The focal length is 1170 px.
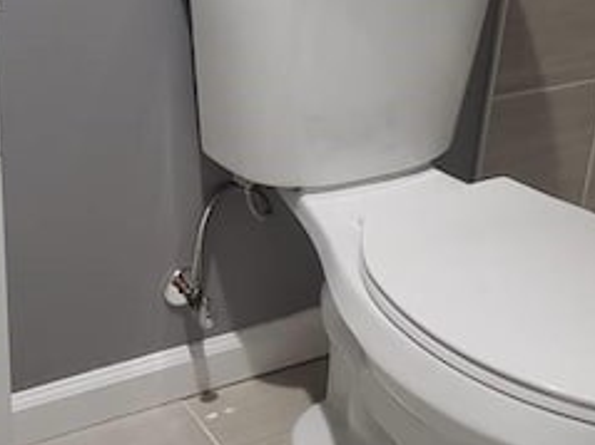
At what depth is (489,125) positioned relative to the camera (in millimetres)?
1789

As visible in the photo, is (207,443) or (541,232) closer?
(541,232)

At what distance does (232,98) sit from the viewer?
4.69 feet

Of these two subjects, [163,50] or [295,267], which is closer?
[163,50]

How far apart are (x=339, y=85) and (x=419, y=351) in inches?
14.1

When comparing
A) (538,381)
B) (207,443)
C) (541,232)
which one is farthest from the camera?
(207,443)

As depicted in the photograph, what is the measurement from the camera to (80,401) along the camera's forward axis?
5.39 feet

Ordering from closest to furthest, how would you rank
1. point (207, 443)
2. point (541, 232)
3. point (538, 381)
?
point (538, 381) → point (541, 232) → point (207, 443)

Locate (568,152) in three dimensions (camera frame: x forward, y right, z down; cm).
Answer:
(191, 43, -11)

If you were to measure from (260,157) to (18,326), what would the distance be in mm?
403

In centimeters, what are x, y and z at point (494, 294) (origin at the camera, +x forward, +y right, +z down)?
(124, 20, 7)

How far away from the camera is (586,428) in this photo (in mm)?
1122

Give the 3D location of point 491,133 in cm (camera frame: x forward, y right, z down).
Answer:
(180, 29, -14)

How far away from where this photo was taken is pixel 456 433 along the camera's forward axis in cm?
121

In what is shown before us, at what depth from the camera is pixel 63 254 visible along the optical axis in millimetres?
1526

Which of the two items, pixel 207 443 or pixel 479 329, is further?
pixel 207 443

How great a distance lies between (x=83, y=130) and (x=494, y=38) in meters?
0.63

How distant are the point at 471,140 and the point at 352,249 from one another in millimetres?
499

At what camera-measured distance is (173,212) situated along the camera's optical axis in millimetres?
1593

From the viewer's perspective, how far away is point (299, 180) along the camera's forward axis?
1.46m

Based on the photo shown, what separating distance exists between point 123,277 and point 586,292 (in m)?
0.64

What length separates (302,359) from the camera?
1.83 m

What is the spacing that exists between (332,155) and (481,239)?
0.22 meters
